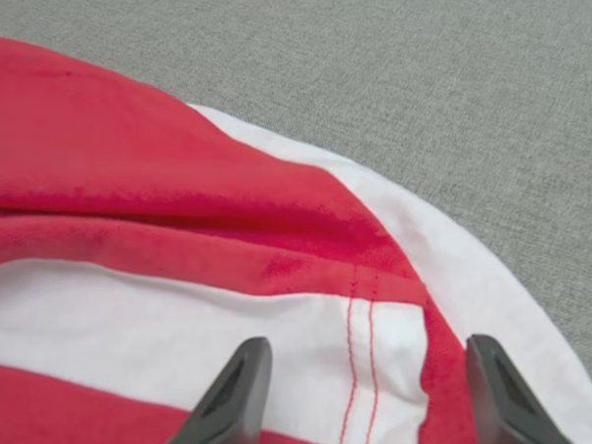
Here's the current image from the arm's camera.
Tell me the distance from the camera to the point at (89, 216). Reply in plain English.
Roughly 0.144 m from the viewpoint.
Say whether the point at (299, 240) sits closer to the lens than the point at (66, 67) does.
Yes
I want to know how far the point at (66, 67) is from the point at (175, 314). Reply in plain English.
Around 0.113 m.
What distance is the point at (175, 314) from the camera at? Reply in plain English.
Somewhere near 0.123 m.
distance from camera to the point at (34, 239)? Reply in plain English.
The depth is 0.132 m.
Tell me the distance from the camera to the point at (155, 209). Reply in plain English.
The camera is 0.140 m from the point at (155, 209).
